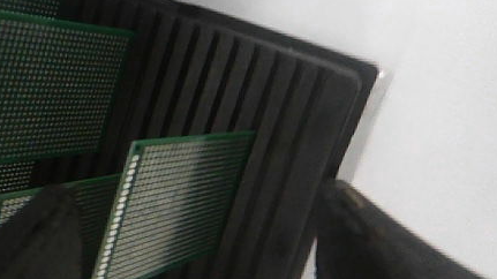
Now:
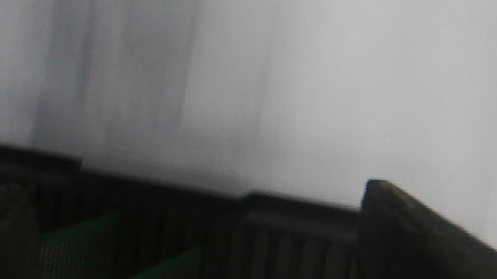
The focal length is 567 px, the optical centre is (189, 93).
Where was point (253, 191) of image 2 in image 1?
[192, 3]
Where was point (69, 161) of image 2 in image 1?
out of view
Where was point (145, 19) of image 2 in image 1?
out of view
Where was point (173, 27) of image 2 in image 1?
out of view
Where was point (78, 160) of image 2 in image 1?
out of view
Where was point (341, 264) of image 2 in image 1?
[252, 62]
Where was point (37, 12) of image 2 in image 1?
out of view
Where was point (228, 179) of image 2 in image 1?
out of view
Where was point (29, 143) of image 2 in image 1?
out of view
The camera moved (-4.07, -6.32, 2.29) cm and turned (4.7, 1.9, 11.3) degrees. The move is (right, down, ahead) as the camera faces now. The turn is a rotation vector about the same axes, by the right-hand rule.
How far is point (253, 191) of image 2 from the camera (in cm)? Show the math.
Match in image 1: (192, 3)
Lens distortion: small
Corrected for the turn = (192, 3) rotated by (-4.7, -1.9, -11.3) degrees = (160, 53)
Disparity in y = 53 - 191 = -138 px
Pixels from centre = 53 - 93 = -40 px
Depth = (focal length * move down - pixels from centre * move ahead) / disparity = (567 * (-6.32) - (-40) * 2.29) / (-138) = (-3583.44 - (-91.6)) / (-138) = -3491.84 / (-138) = 25.3 cm
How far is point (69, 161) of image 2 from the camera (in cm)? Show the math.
Match in image 1: out of view, so can't triangulate
Depth: about 26.5 cm
